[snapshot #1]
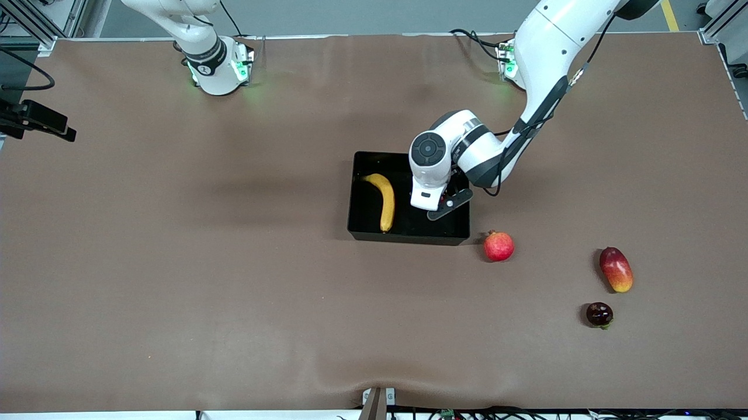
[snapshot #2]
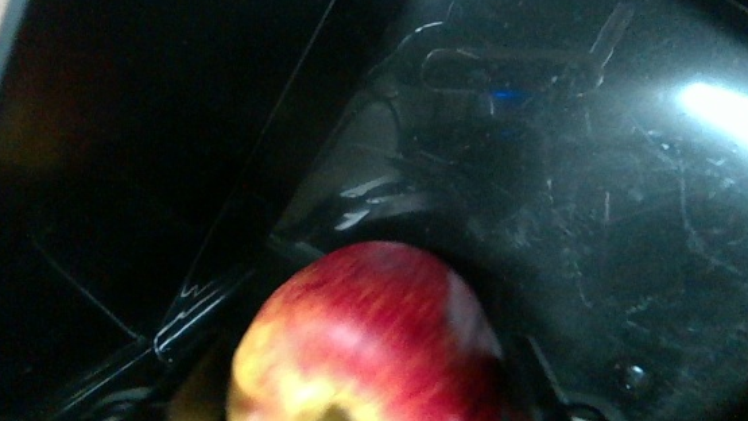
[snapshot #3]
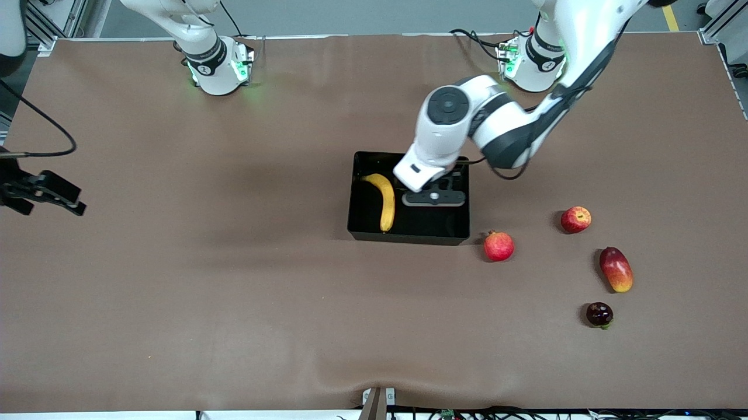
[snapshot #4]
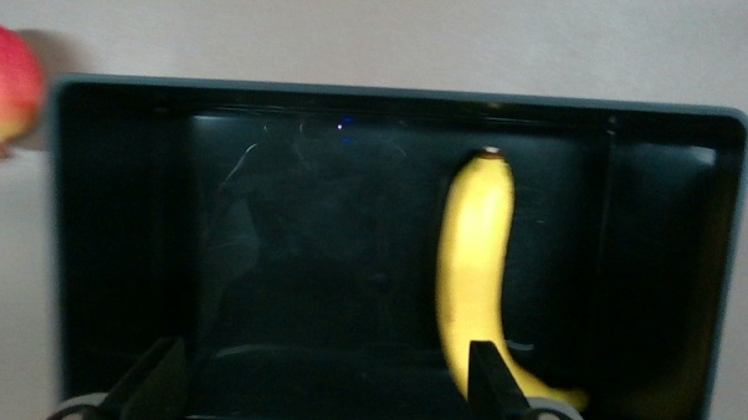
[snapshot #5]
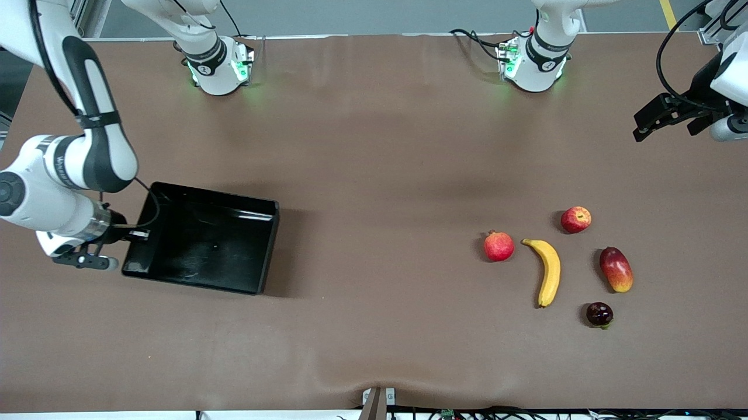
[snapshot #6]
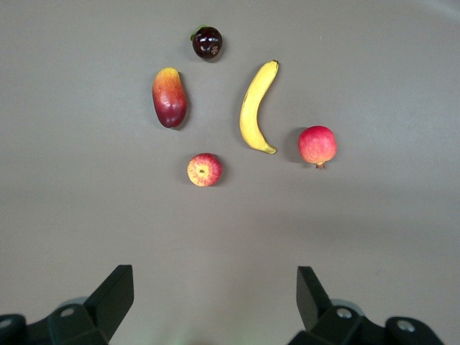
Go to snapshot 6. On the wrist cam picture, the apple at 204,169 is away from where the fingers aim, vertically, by 0.038 m up.
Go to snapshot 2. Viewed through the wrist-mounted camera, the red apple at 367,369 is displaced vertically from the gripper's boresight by 0.020 m up.
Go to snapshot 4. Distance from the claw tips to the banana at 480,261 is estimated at 0.143 m.
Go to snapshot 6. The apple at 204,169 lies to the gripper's left.
